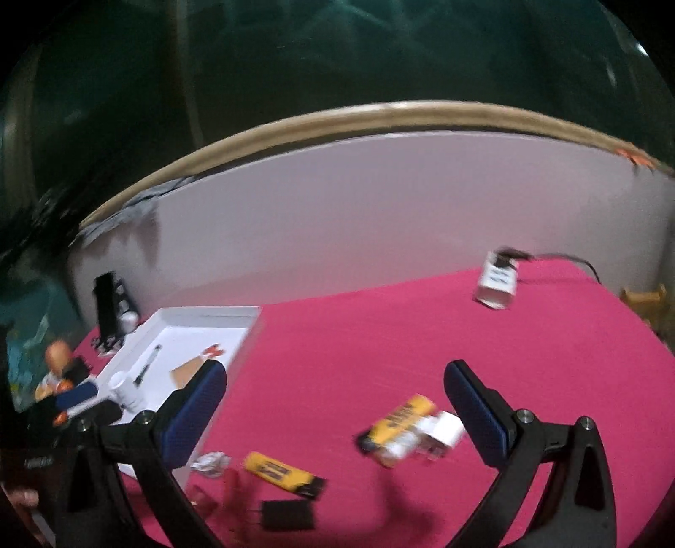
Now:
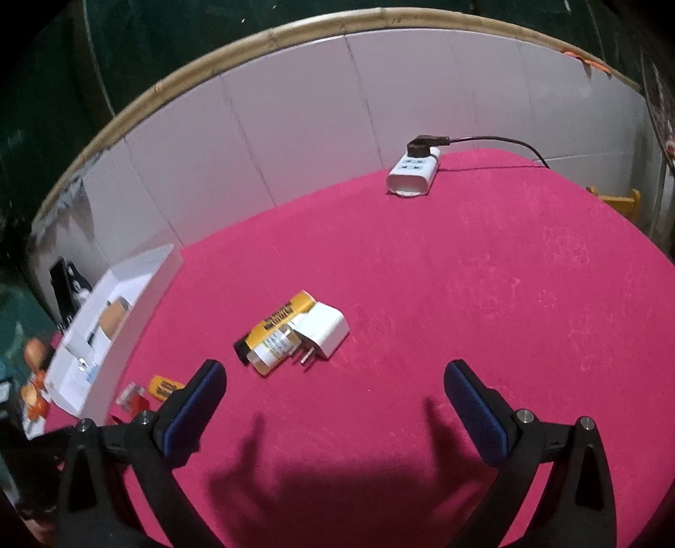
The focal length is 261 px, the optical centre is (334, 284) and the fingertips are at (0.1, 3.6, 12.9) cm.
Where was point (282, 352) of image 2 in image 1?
[412, 450]
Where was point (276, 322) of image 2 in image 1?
[398, 422]
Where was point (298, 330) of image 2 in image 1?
[432, 435]
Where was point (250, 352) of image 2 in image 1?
[381, 448]
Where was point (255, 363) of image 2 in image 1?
[384, 457]
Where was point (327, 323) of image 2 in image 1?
[454, 430]
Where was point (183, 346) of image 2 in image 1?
[281, 424]
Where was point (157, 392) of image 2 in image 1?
[257, 470]
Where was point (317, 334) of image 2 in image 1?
[446, 439]
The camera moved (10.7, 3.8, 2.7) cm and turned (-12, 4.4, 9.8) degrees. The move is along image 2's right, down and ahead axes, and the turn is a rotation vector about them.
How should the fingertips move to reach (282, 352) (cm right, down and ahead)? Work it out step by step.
In image 1: (412, 450)
Lens distortion: too large to triangulate
Depth ~ 18.2 cm
Right of the camera ~ -3.8 cm
Down from the camera ~ 4.9 cm
Offset = (right, down, depth) - fingertips = (-3.8, 4.9, 18.2) - (0.1, 3.6, 12.9) = (-3.9, 1.3, 5.3) cm
Would closing now pinch that exact spot? no
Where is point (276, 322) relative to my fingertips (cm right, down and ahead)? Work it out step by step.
In image 1: (398, 422)
Lens distortion: too large to triangulate
Depth ~ 20.4 cm
Right of the camera ~ -4.7 cm
Down from the camera ~ 3.1 cm
Offset = (right, down, depth) - fingertips = (-4.7, 3.1, 20.4) - (0.1, 3.6, 12.9) = (-4.8, -0.5, 7.5) cm
Would closing now pinch that exact spot? no
